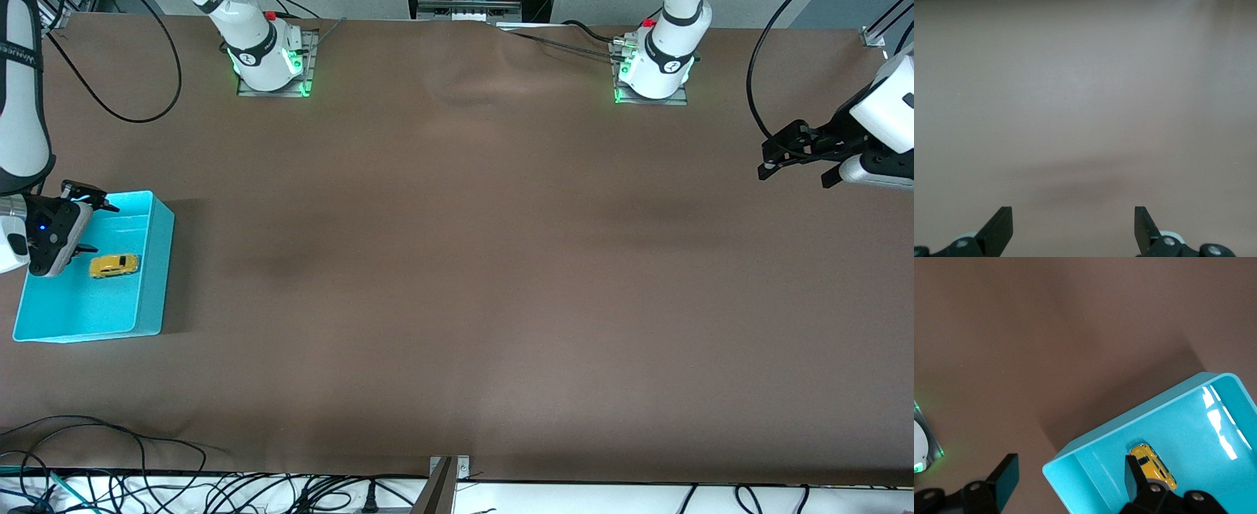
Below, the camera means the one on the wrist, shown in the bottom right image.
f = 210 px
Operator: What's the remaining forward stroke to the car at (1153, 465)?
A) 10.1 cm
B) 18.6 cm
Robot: B)
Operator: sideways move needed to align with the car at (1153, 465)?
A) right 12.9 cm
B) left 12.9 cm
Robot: A)
